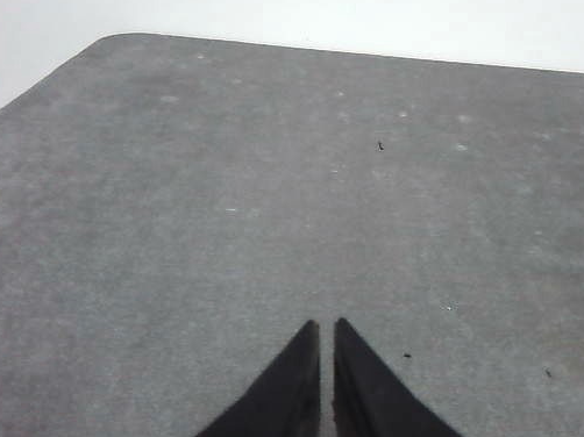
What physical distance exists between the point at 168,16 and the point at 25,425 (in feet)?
1.936

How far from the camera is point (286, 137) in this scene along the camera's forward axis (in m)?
0.483

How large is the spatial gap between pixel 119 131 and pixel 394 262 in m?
0.277

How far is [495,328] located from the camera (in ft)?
0.953

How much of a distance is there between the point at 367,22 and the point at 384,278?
47.1 centimetres

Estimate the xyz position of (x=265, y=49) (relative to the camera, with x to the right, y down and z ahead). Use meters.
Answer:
(-0.034, -0.225, 0.701)

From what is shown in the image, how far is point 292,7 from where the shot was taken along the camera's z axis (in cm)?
68.5

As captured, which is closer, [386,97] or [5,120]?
[5,120]

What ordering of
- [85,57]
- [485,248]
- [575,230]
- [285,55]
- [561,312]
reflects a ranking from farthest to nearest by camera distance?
[285,55]
[85,57]
[575,230]
[485,248]
[561,312]

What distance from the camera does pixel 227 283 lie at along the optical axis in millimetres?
313

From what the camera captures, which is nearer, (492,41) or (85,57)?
(85,57)

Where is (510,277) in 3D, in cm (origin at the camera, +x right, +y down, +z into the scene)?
(13.9, 3.7, 32.9)

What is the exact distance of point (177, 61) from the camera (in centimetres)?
64.1

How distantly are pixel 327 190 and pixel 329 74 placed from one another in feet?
0.888

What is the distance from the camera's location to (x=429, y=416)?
3.17 inches

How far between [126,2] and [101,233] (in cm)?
46.2

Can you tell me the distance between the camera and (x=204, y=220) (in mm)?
367

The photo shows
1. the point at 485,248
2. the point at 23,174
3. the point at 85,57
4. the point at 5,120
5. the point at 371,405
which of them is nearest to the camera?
the point at 371,405

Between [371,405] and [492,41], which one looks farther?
[492,41]

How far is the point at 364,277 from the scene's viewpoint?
1.061ft

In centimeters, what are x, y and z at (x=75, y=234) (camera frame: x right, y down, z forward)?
(-13.7, 1.0, 34.8)

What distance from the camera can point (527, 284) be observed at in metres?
0.324

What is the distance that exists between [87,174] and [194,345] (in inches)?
7.77
